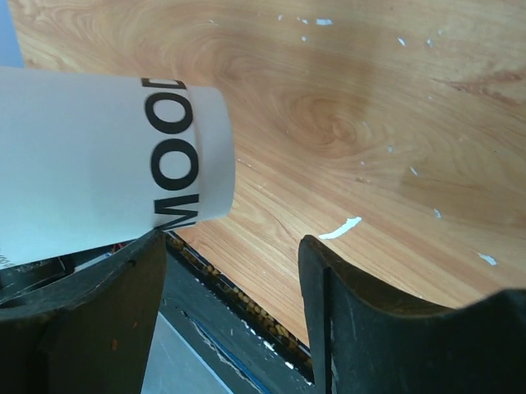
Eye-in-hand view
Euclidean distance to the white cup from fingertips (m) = 0.071
